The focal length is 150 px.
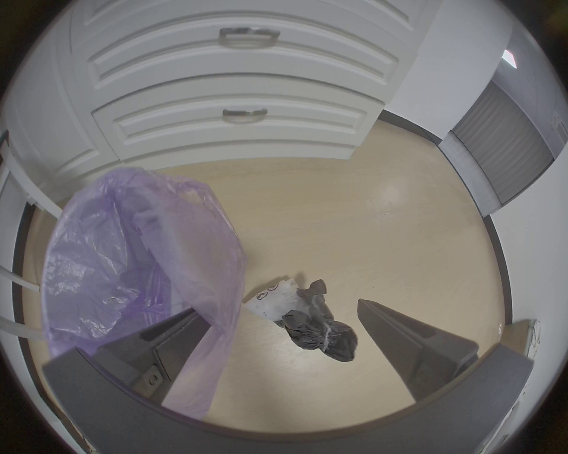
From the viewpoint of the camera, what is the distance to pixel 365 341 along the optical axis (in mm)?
296

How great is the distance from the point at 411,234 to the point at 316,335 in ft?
1.80

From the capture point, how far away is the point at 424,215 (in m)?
0.54

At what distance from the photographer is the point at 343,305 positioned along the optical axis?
33.0 centimetres

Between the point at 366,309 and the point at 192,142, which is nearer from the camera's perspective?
the point at 366,309

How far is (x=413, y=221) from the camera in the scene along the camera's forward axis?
1.646 ft

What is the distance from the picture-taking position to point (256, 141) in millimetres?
409

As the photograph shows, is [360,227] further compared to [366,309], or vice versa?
[360,227]

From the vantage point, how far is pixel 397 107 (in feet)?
2.62

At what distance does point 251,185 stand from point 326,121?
0.943 ft

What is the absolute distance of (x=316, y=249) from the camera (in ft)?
1.25

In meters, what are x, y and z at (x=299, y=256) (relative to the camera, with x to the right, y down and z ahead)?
(0.037, 0.069, 0.365)

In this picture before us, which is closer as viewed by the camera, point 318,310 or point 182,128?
point 318,310

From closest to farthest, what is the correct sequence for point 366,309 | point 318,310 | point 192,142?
1. point 366,309
2. point 318,310
3. point 192,142

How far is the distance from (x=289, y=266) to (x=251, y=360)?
222 mm

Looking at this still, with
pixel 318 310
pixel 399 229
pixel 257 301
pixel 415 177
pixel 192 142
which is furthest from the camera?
pixel 415 177

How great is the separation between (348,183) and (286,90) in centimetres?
35.3

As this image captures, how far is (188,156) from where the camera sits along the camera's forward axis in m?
0.39

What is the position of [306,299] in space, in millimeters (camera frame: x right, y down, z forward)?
(37, 122, 244)

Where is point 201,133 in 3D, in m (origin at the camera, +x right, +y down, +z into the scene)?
(-0.220, -0.250, 0.336)

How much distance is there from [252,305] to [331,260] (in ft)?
0.71

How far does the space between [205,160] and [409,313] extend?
2.578 feet

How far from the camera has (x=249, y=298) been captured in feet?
1.01
